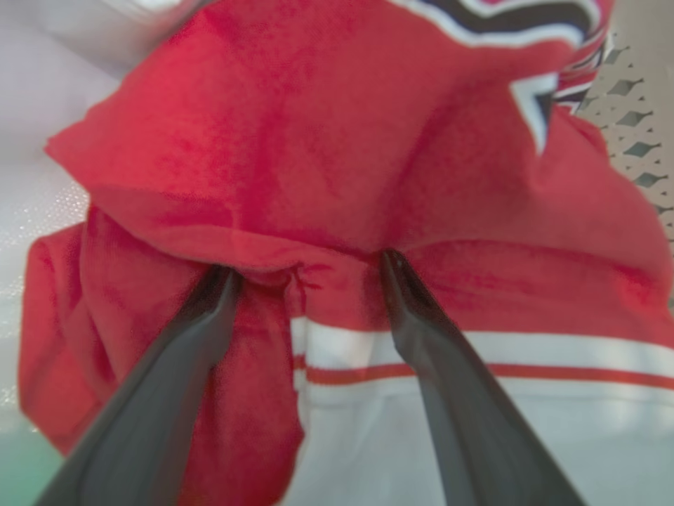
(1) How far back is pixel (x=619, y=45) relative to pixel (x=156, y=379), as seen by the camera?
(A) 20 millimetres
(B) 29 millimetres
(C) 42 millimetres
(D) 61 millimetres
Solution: D
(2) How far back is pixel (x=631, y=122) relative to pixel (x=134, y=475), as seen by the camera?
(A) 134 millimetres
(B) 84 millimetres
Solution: B
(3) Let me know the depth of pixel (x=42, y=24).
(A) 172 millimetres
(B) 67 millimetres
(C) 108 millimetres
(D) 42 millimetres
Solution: B
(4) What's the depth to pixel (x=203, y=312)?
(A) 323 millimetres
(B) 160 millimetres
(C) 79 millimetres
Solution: C
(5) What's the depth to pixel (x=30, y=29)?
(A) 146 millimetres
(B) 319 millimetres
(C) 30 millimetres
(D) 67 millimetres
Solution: D
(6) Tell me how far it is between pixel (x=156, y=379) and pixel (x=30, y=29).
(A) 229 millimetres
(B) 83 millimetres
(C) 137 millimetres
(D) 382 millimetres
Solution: B
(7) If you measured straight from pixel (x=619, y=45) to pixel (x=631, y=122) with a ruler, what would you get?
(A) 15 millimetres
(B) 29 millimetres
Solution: B
